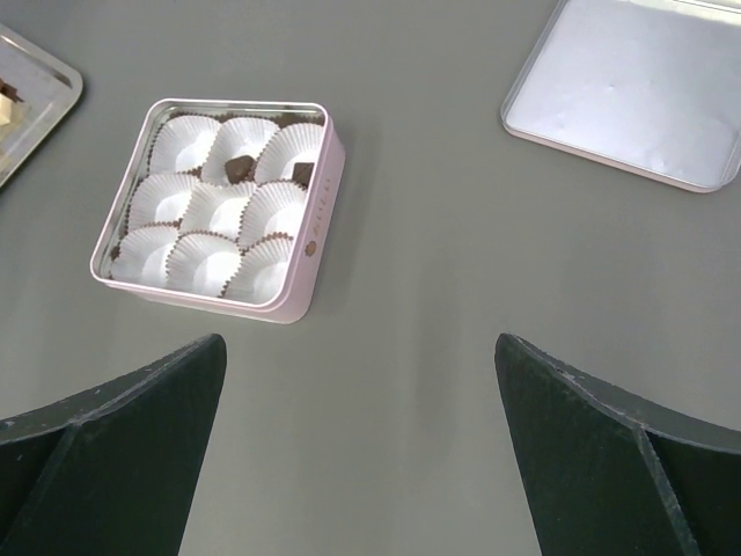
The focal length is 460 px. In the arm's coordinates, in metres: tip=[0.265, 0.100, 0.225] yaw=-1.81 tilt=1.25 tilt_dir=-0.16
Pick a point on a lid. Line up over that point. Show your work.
Lid: at (629, 83)
Going straight down, the gripper lands at: (424, 406)
Offset right in the image ≈ 0.188 m
Offset up in the image ≈ 0.261 m
Image right, in the arm's axes = (cos(yaw), sin(yaw)) = (cos(-1.81), sin(-1.81)) = (-0.237, -0.972)
Image up, in the arm's axes = (-sin(yaw), cos(yaw)) = (0.972, -0.237)
Move = offset right × image right + offset up × image up = 0.188 × (-0.237, -0.972) + 0.261 × (0.972, -0.237) = (0.209, -0.245) m
New position = tip + move = (0.265, 0.100) + (0.209, -0.245) = (0.474, -0.145) m
Distance to move = √(0.209² + (-0.245)²) = 0.322 m
Lined up before moving (within 0.02 m)? 0.322 ≥ 0.02, so no
